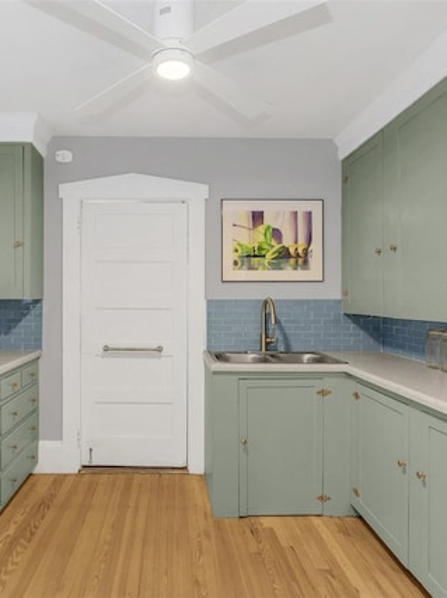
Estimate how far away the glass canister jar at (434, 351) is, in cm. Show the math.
Edges: (434, 328), (432, 368)
Actual span ≈ 22.9 cm
Span in the image = √((434 − 432)² + (368 − 328)²) = 40 px
Focal length ≈ 400 px
Depth = focal length × actual span / span in the image = 400 × 22.9 / 40 = 229.0 cm
